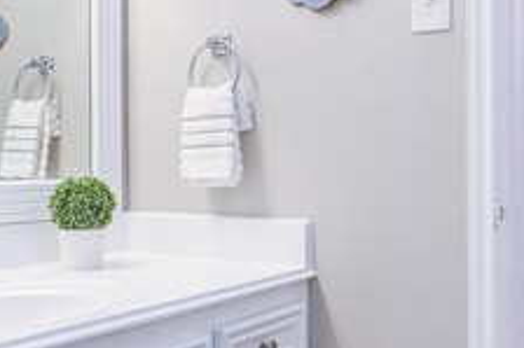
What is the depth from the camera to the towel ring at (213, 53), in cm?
159.9
